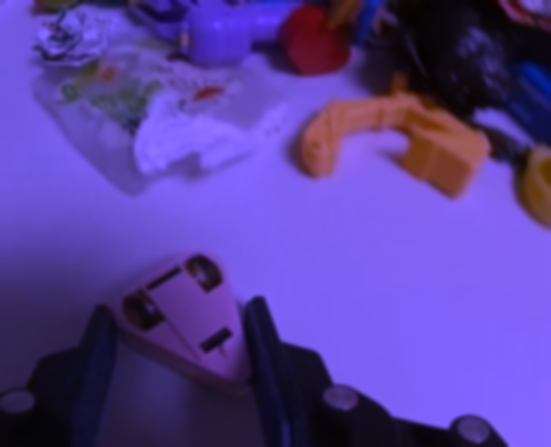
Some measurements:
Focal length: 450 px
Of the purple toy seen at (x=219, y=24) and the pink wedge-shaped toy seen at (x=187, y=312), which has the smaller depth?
the pink wedge-shaped toy
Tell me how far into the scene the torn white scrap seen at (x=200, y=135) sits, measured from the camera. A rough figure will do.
~15 cm
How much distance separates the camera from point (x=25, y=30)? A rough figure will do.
~22 cm
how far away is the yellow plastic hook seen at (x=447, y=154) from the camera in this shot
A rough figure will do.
~15 cm
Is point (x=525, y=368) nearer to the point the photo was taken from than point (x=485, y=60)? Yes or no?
yes
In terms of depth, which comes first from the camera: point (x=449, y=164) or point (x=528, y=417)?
point (x=528, y=417)
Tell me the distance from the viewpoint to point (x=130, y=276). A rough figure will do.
~14 cm
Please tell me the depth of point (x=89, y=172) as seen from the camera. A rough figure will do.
~16 cm
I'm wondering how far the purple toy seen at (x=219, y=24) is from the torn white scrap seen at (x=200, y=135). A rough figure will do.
~5 cm
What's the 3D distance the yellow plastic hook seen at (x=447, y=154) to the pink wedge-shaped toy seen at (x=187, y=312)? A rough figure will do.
~10 cm
